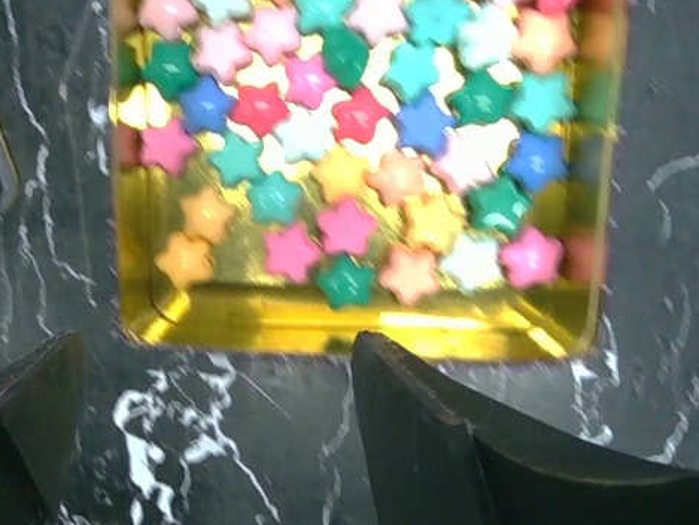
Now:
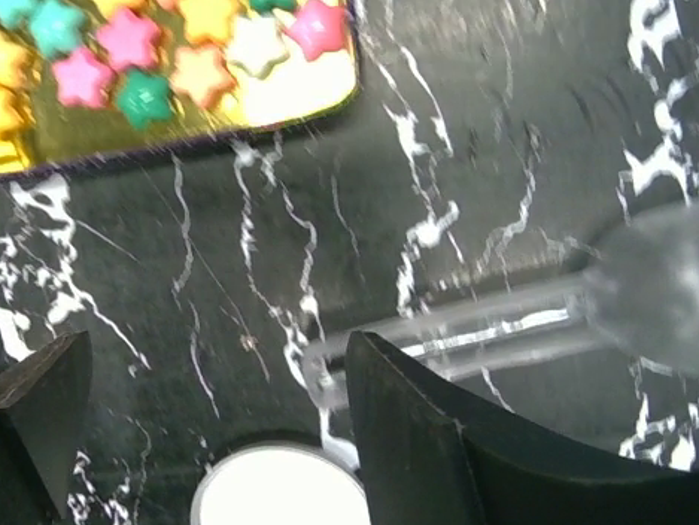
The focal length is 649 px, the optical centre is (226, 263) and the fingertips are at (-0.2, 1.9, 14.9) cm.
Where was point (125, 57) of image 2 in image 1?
[343, 245]
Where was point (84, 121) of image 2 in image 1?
[279, 291]
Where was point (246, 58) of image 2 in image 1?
[459, 274]
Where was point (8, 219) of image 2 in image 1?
[166, 355]
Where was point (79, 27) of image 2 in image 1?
[300, 205]
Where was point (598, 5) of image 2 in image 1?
out of view
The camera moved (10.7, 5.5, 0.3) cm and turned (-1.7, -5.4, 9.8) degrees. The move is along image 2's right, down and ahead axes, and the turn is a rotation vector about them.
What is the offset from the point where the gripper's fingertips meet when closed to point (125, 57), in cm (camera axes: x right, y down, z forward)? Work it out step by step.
In image 1: (343, 245)
Lens distortion: small
Without the rotation = (343, 245) rotated by (1.7, 5.4, -9.8) degrees = (401, 200)
Shift in x = 401 − 125 = 276 px
Pixels from centre = 401 − 226 = 175 px
Depth = (focal length × move right − pixels from centre × move ahead) ÷ shift = (649 × 10.7 − 175 × 0.3) ÷ 276 = (6944.3 − 52.5) ÷ 276 = 6891.8 ÷ 276 = 25.0 cm
Right of the camera = (x − centre x) × depth ÷ focal length = (125 − 226) × 25.0 ÷ 649 = -3.9 cm
Down from the camera = (y − centre y) × depth ÷ focal length = (57 − 263) × 25.0 ÷ 649 = -7.9 cm
From the fingertips = (right, down, depth) − fingertips = (-3.9, -7.9, 25.0) − (-0.2, 1.9, 14.9) = (-3.7, -9.8, 10.1) cm
Between the fingers? no
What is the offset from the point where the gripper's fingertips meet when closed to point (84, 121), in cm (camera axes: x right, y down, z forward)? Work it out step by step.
In image 1: (279, 291)
Lens distortion: small
Without the rotation = (279, 291) rotated by (1.7, 5.4, -9.8) degrees = (343, 257)
Shift in x = 343 − 84 = 259 px
Pixels from centre = 343 − 226 = 117 px
Depth = (focal length × move right − pixels from centre × move ahead) ÷ shift = (649 × 10.7 − 117 × 0.3) ÷ 259 = (6944.3 − 35.1) ÷ 259 = 6909.2 ÷ 259 = 26.7 cm
Right of the camera = (x − centre x) × depth ÷ focal length = (84 − 226) × 26.7 ÷ 649 = -5.8 cm
Down from the camera = (y − centre y) × depth ÷ focal length = (121 − 263) × 26.7 ÷ 649 = -5.8 cm
From the fingertips = (right, down, depth) − fingertips = (-5.8, -5.8, 26.7) − (-0.2, 1.9, 14.9) = (-5.6, -7.7, 11.8) cm
Between the fingers? no
